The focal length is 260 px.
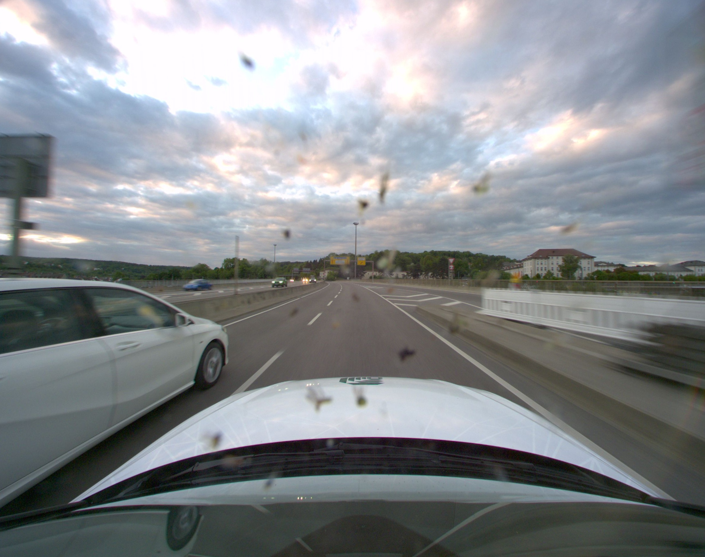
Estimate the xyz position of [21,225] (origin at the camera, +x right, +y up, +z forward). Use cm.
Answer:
(-1540, 235, 1211)

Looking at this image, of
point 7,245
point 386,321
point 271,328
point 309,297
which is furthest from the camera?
point 309,297

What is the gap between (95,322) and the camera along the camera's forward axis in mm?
2266

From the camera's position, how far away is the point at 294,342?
6459 millimetres

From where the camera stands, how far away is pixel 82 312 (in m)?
2.20

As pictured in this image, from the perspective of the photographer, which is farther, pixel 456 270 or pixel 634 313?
pixel 456 270

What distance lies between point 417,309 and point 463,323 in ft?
15.1

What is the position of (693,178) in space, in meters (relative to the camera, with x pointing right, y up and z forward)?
(3.13, 0.91, 2.46)

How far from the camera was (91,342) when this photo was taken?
2.21 meters

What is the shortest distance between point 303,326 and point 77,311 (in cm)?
652

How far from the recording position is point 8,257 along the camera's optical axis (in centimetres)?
1183

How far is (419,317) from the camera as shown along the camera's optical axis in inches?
392

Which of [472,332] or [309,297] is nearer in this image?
[472,332]

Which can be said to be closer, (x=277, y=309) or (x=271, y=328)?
(x=271, y=328)

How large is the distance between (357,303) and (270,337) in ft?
31.1

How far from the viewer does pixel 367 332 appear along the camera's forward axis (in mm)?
7429

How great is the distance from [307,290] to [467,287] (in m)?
17.3

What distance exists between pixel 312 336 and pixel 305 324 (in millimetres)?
2050

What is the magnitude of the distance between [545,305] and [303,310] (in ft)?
32.3

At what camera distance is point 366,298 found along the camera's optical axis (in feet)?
65.4

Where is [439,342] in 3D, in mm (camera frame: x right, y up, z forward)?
(1926, -1519, 6167)

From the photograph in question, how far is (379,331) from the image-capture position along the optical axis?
751 cm

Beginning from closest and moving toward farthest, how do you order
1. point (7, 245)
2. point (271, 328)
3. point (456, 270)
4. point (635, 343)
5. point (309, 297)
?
point (635, 343), point (271, 328), point (7, 245), point (309, 297), point (456, 270)
